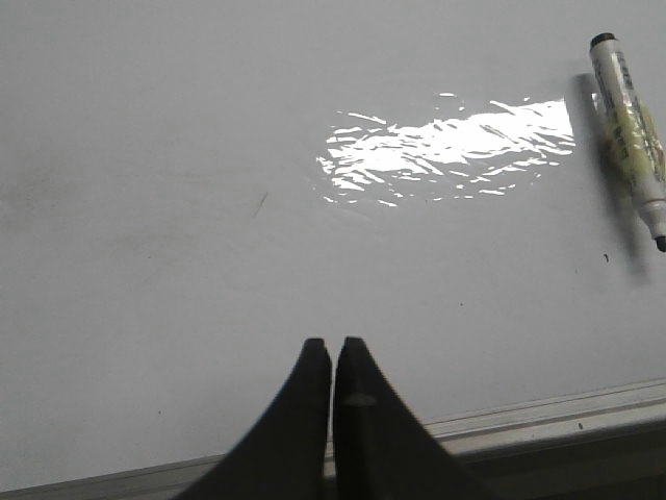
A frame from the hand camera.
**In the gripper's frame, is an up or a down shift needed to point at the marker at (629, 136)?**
up

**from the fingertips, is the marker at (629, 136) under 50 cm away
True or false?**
true

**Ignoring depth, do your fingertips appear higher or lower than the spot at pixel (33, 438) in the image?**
higher

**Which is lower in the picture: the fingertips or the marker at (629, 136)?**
the fingertips

